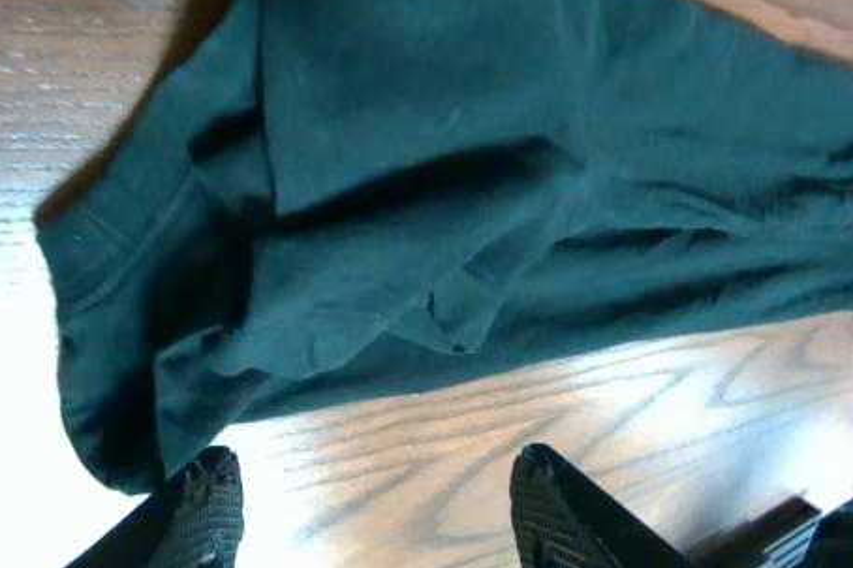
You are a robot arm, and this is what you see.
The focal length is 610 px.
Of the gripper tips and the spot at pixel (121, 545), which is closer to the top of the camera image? the gripper tips
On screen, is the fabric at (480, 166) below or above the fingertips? above
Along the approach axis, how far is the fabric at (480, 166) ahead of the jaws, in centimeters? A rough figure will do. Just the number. 13
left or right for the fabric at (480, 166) right
